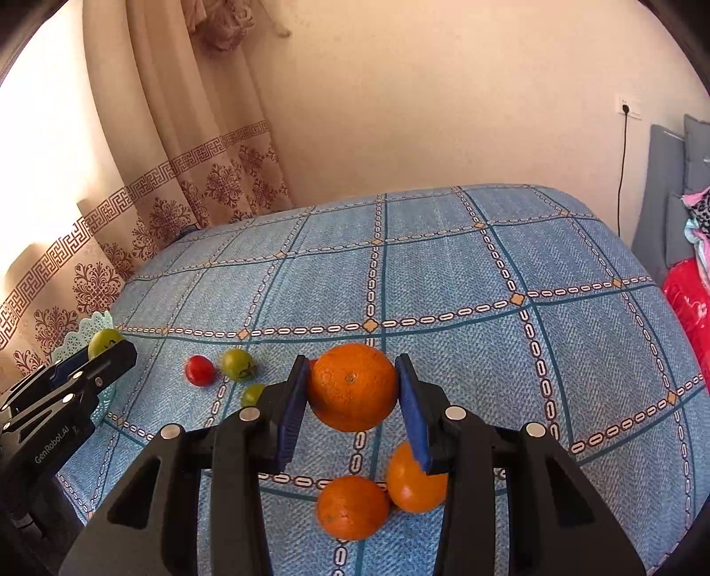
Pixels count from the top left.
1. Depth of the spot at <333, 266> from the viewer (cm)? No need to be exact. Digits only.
31
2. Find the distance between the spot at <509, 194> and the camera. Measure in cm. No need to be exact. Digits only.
35
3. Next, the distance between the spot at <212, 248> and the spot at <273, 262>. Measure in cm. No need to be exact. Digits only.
16
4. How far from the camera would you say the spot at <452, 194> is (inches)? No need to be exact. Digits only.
15
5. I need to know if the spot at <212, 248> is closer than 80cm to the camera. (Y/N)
Y
